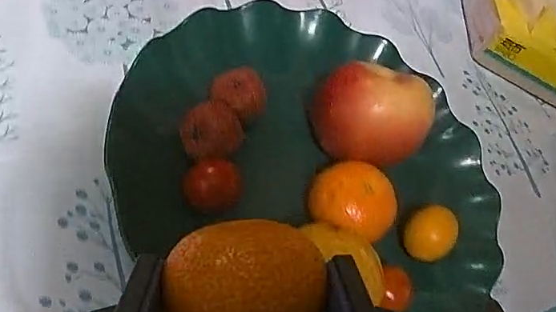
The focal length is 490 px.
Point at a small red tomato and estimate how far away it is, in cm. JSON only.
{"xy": [211, 186], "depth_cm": 23.1}
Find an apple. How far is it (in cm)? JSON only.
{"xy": [371, 114], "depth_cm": 24.8}
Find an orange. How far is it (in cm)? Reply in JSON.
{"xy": [353, 197], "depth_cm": 23.4}
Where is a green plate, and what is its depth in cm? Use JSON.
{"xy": [296, 49], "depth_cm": 31.8}
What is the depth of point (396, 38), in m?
0.389
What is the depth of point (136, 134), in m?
0.239
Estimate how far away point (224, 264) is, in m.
0.105
